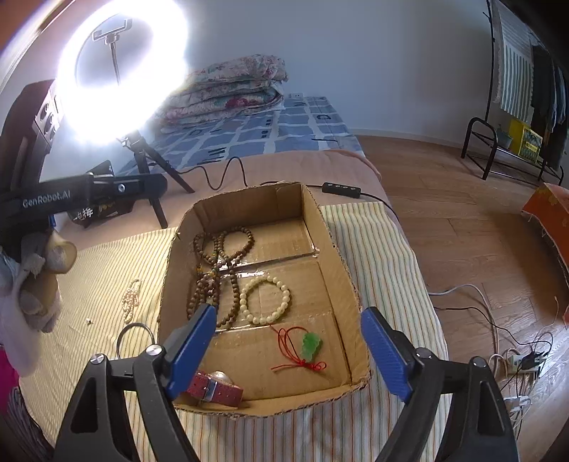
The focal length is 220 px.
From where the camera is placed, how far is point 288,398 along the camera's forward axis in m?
0.162

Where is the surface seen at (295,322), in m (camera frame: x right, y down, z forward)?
(0.010, 0.078, 0.218)

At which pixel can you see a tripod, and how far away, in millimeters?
(142, 156), 313 millimeters

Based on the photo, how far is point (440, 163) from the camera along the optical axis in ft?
3.625

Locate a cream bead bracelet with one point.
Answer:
(265, 297)

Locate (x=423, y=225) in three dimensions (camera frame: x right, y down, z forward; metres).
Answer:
(0.540, -0.082, 0.742)

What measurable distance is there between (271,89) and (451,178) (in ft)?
3.628

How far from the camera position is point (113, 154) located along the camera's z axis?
0.701 m

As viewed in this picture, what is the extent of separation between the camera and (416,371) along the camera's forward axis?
6.3cm

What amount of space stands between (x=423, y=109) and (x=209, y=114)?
1505 mm

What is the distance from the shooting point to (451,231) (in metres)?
0.707

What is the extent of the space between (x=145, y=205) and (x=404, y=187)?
105.0cm

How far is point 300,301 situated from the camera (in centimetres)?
23.6

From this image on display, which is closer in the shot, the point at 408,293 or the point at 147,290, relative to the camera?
the point at 408,293

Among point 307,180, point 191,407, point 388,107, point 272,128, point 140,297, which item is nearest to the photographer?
point 191,407

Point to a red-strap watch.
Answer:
[213, 387]

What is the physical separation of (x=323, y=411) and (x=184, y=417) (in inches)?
5.59

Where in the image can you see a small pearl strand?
(131, 299)

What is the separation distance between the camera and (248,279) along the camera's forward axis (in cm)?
26.1

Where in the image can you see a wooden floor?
(480,249)

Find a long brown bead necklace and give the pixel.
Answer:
(213, 270)

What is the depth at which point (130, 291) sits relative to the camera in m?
0.266

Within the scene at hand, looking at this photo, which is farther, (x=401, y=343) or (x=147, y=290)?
(x=147, y=290)
